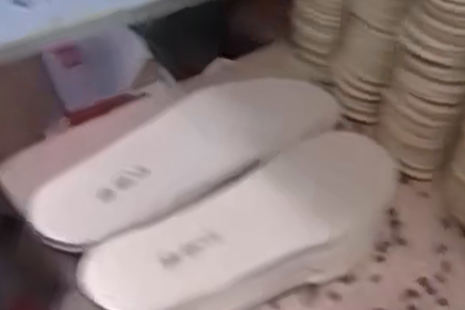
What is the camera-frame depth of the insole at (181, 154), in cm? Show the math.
Edge pixels: (37, 232), (314, 84)
True size across the line of sight: about 23.9 cm
Size in the image = sqrt((314 - 37)^2 + (232 - 84)^2) = 314 px
Focal length: about 770 px
Distance from the camera = focal length * true size / size in the image = 770 * 23.9 / 314 = 58.6 cm
